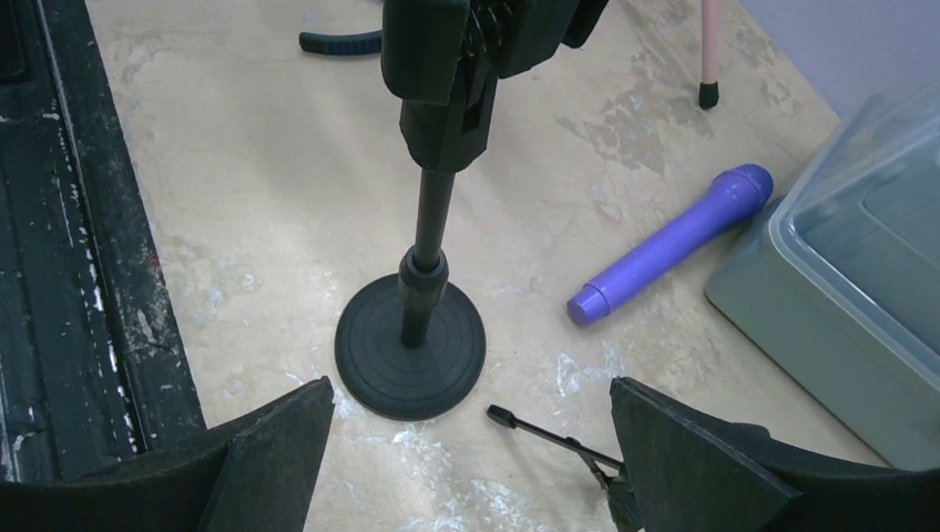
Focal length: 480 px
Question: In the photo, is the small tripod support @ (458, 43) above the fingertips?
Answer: yes

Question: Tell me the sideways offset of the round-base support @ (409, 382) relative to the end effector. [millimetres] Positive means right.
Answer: -44

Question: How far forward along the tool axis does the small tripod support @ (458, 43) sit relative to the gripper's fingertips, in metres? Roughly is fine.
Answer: 0.01

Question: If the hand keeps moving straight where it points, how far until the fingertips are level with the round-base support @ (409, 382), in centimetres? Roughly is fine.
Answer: 11

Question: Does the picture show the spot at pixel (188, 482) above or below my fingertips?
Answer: below

